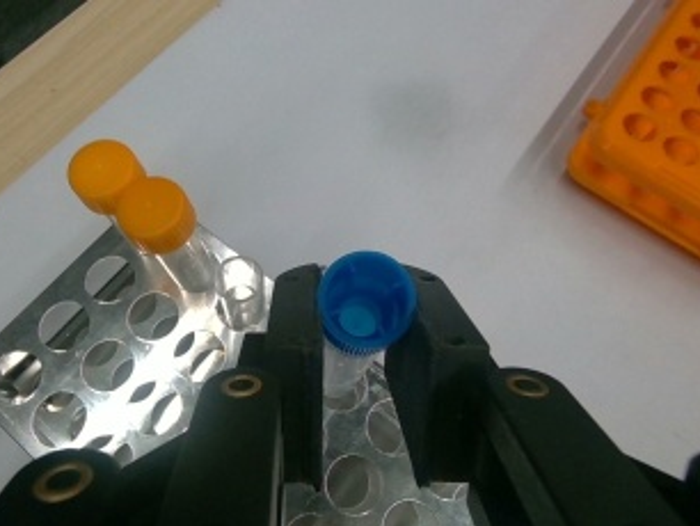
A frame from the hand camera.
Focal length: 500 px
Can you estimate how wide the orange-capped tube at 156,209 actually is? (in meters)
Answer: 0.017
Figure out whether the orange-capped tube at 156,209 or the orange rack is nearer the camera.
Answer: orange-capped tube
